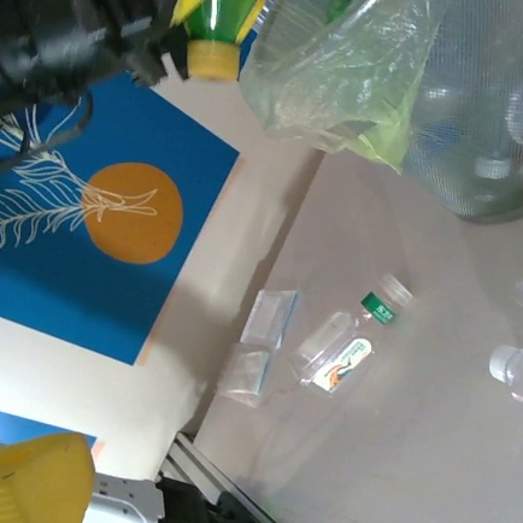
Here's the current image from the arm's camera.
<question>Would the gripper fingertips overshoot the green-tagged bottle at x=218, y=24 given a forward move of 0.4 m? Write 1 for yes and 0 for no.</question>
<answer>1</answer>
<question>Name the horizontal side of the gripper, as seen in the picture, where the green-tagged bottle at x=218, y=24 is.</question>
<answer>Left</answer>
